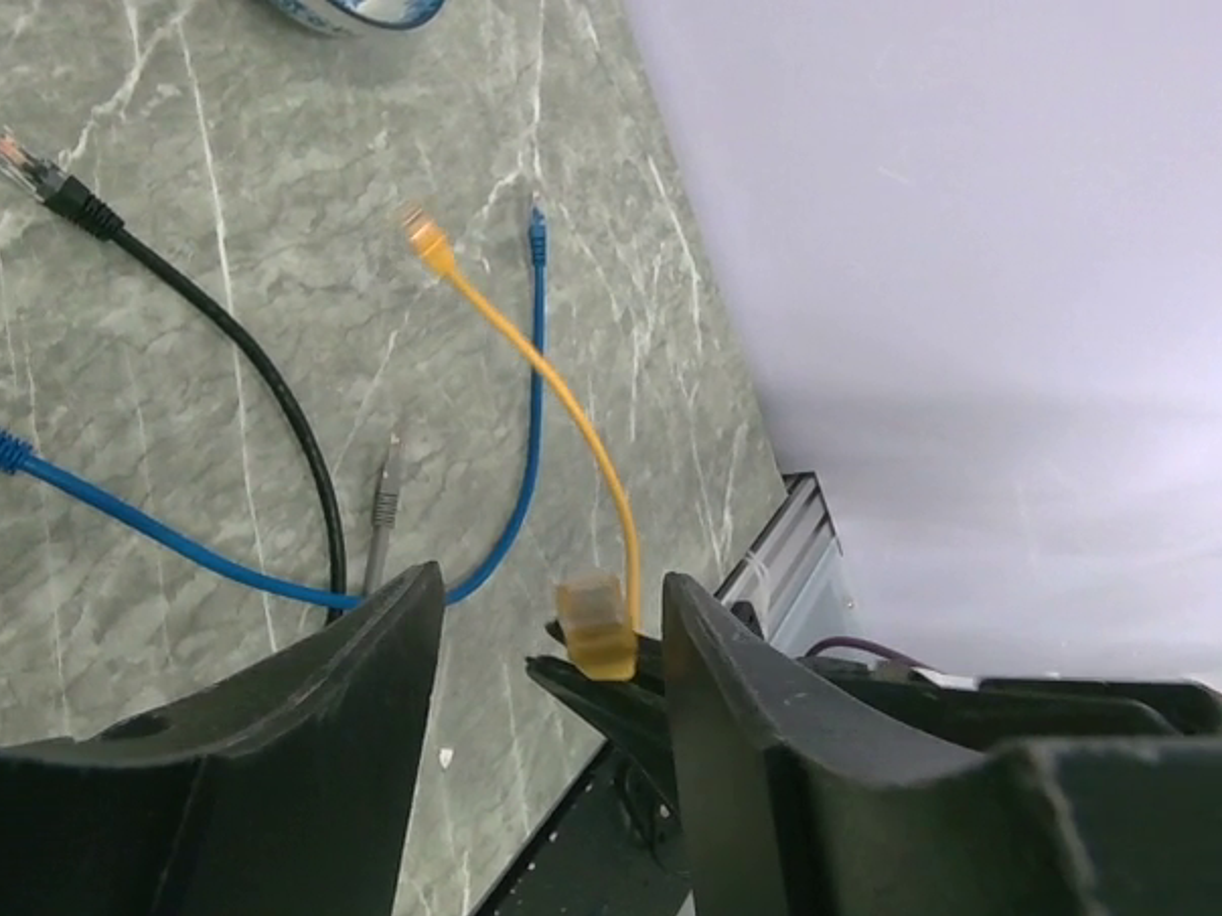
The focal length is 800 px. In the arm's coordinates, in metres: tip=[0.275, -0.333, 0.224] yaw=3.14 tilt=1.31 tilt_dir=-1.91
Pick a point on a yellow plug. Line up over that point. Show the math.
Yellow plug: at (598, 633)
Where the gripper would land: (109, 635)
Offset right in the image ≈ 0.021 m
Offset up in the image ≈ -0.007 m
Image right, in the arm's axes = (cos(yaw), sin(yaw)) = (cos(3.14), sin(3.14)) = (-1.000, 0.002)
Image up, in the arm's axes = (-sin(yaw), cos(yaw)) = (-0.002, -1.000)
Move = offset right × image right + offset up × image up = 0.021 × (-1.000, 0.002) + (-0.007) × (-0.002, -1.000) = (-0.021, 0.007) m
Target = tip + move = (0.275, -0.333) + (-0.021, 0.007) = (0.254, -0.326) m
Distance to move = √((-0.021)² + 0.007²) = 0.022 m
Lined up already (within 0.02 m)? 0.022 ≥ 0.02, so no
